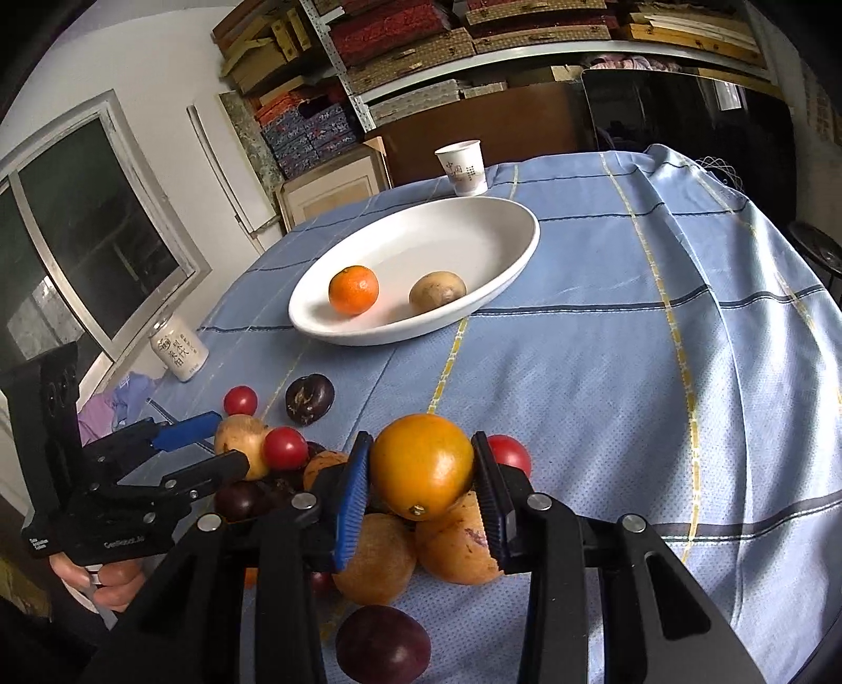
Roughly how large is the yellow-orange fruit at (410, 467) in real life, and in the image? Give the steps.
Actual size ≈ 3.5 cm
Opposite edges: (370, 467), (473, 467)
Size in the image = 473 − 370 = 103 px
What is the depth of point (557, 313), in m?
0.224
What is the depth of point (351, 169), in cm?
124.3
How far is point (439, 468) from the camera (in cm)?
9.8
